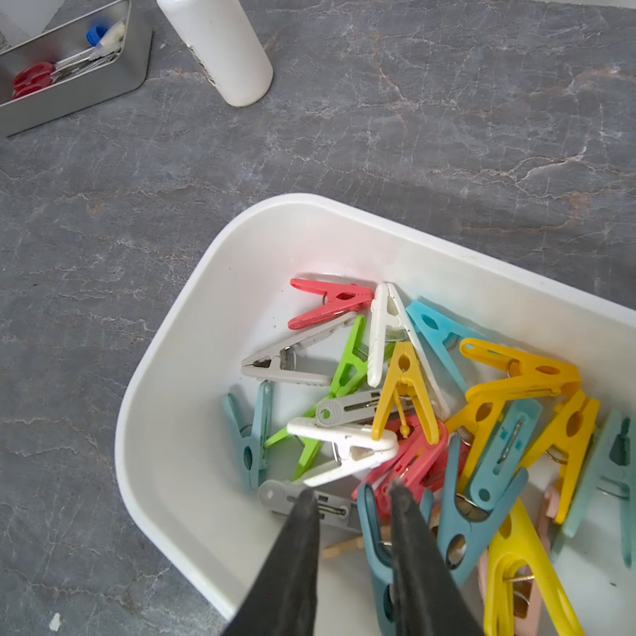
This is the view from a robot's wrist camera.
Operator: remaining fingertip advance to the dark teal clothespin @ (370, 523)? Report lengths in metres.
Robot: 0.044 m
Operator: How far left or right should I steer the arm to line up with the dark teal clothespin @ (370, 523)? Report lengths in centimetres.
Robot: right by 1.0 cm
